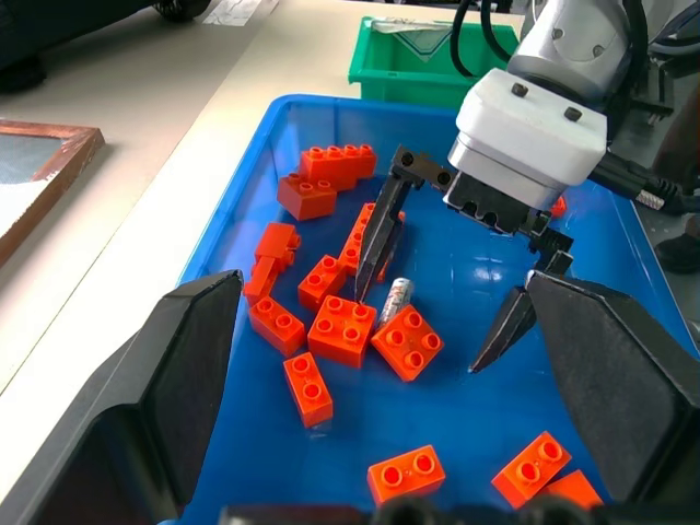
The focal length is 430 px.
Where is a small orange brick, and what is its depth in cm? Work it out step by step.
Position in the image: (312, 398)
Edge pixels: (296, 357), (321, 421)
Size in pixels = sqrt((321 - 296)^2 + (421 - 357)^2) = 69 px
Physical size: about 3.1 cm
Distance from the camera = focal length * physical size / size in pixels = 430 * 3.1 / 69 = 19.3 cm
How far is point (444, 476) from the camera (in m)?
0.170
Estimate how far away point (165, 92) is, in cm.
41.3
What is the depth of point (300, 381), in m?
0.196
